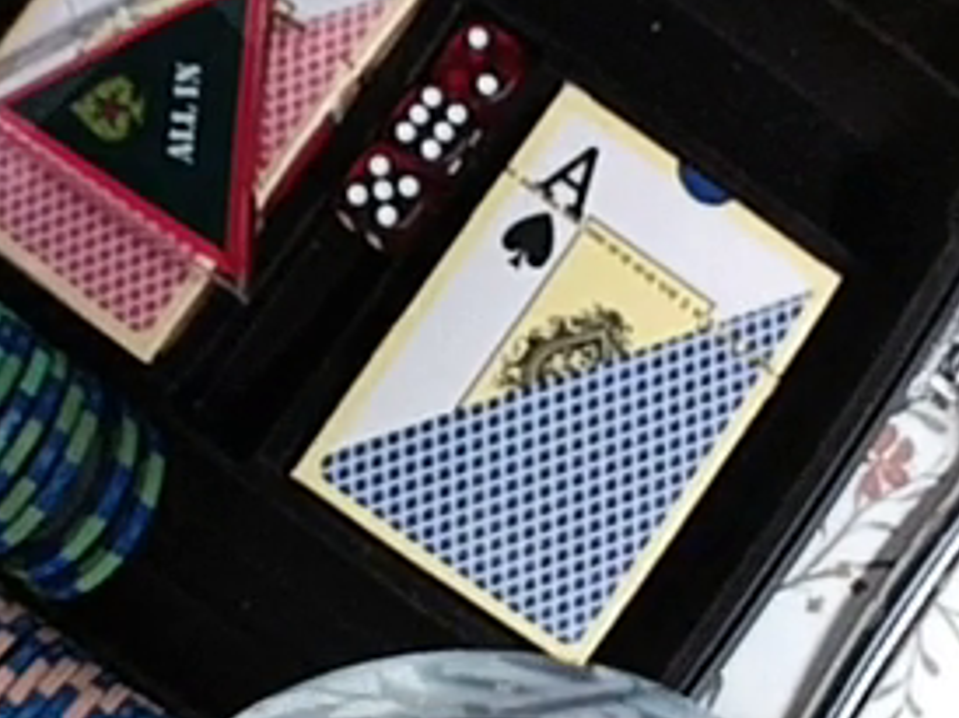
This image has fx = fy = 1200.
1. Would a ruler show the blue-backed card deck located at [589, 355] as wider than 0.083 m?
no
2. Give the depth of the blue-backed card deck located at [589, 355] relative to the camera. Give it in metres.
0.218
